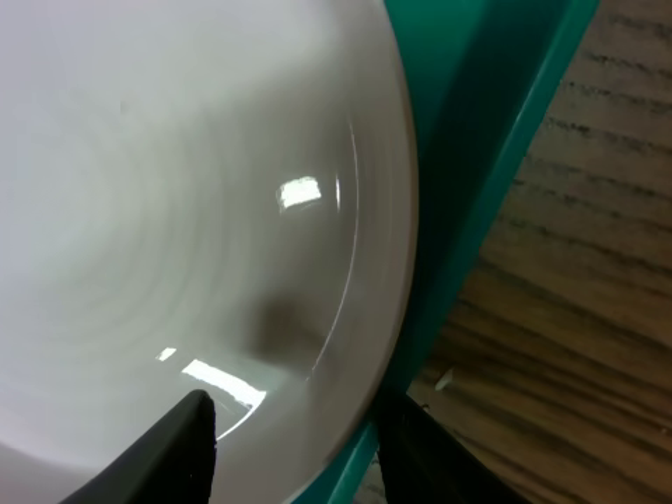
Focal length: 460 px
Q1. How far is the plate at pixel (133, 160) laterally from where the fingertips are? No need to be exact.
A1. left by 0.04m

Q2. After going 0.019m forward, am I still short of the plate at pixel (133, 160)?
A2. yes

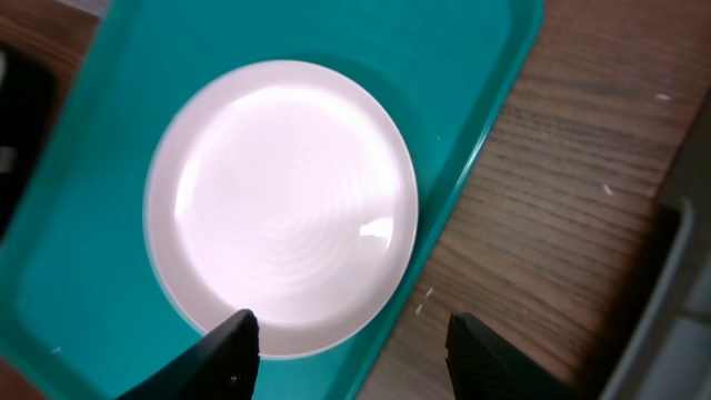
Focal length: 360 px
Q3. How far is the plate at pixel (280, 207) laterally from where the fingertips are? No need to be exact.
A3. left by 0.05m

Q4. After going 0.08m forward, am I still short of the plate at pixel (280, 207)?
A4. yes

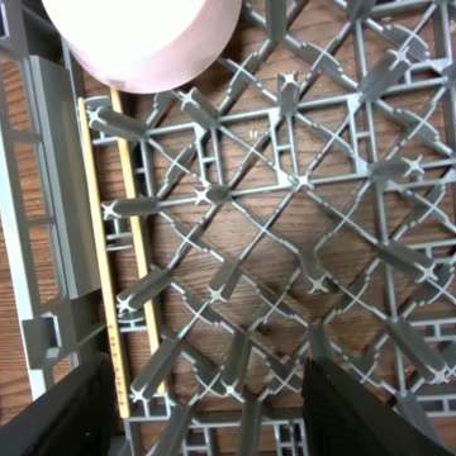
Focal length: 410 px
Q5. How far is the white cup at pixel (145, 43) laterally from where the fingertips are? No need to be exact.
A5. left by 0.03m

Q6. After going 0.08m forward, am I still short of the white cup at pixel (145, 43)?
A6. yes

